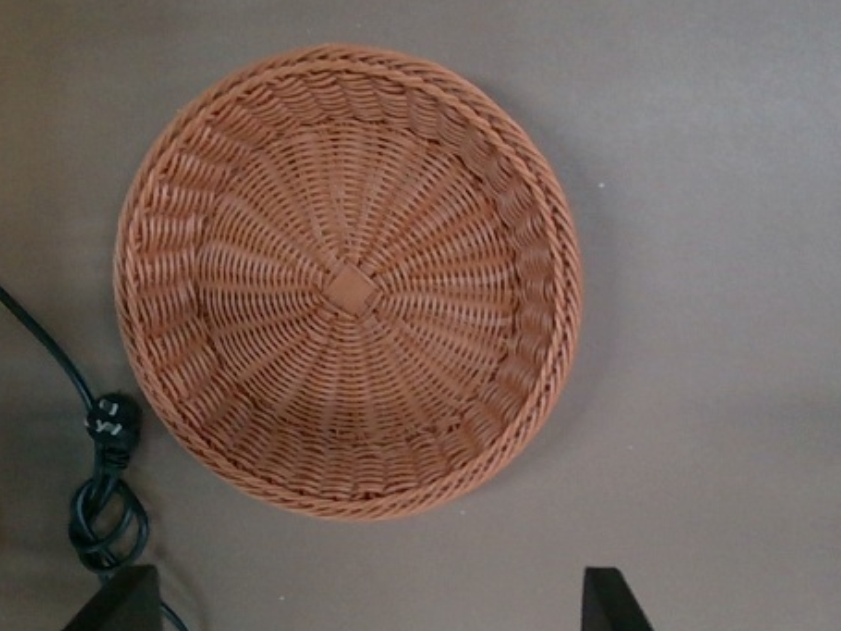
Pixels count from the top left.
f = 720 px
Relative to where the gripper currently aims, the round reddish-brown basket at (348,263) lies 4 centimeters left and 6 centimeters up.
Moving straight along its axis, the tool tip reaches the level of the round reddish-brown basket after 33 centimeters.
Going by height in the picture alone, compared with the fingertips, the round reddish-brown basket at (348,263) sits higher.
